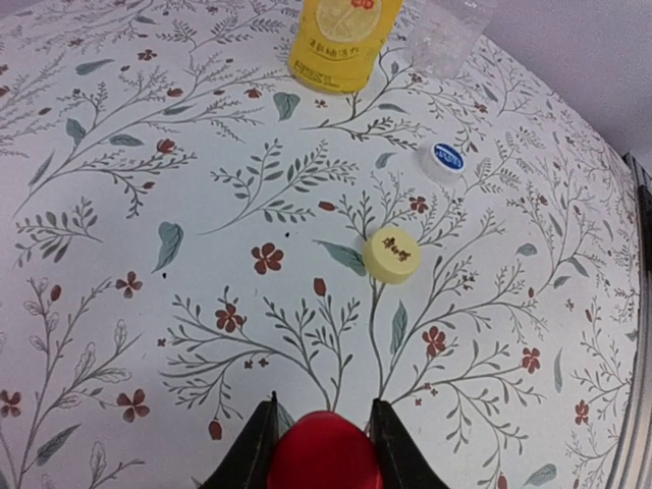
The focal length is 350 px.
Depth-wise, the spot at pixel (85, 436) or the spot at pixel (294, 88): which comes first? The spot at pixel (85, 436).
Depth-wise, the spot at pixel (123, 469) or the spot at pixel (466, 438): which comes first? The spot at pixel (123, 469).
Depth-wise, the spot at pixel (481, 453) or the spot at pixel (141, 175): which comes first? The spot at pixel (481, 453).
Tell me how far into the scene the spot at pixel (319, 277) sits, measured from the camera. Round it. 17cm.
What distance is there between the spot at pixel (481, 453) and the spot at pixel (141, 175)? Round it. 23cm.
